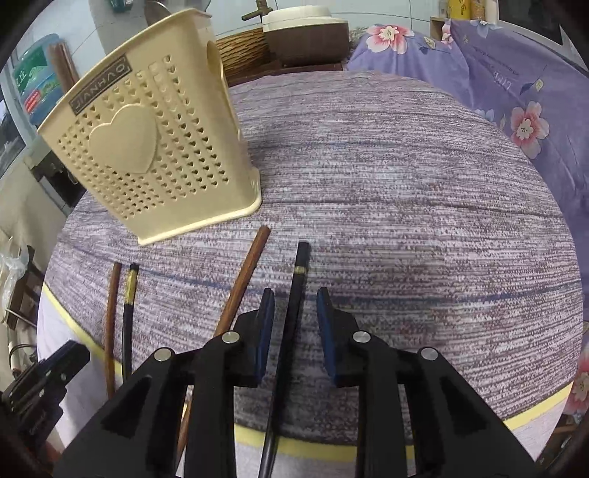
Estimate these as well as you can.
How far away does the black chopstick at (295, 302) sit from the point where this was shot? Somewhere near 13.0 cm.
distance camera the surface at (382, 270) Somewhere near 13.2 cm.
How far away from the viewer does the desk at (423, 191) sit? Looks like 16.0 cm.
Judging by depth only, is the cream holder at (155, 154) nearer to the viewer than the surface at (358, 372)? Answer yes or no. No.
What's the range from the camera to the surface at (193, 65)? 8.2 cm.
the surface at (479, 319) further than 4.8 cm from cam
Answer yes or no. Yes.
